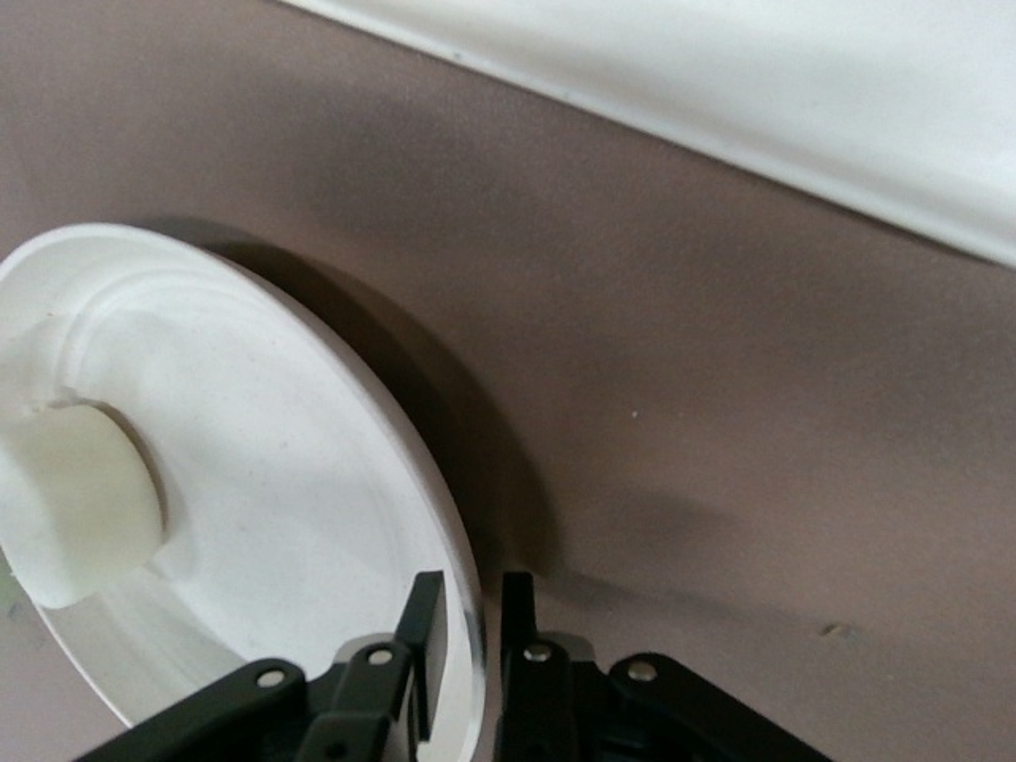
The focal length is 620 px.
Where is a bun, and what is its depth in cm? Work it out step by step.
Pixel: (72, 502)
Edges: (81, 405), (81, 599)
Size in the image = 599 - 405 = 194 px
Physical size ≈ 6.3 cm
Distance from the camera = focal length · physical size / size in the image = 620 · 6.3 / 194 = 20.1 cm
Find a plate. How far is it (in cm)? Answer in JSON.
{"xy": [284, 477], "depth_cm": 17.9}
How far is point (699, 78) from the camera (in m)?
0.108
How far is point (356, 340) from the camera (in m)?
0.163
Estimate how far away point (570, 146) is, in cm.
12.5
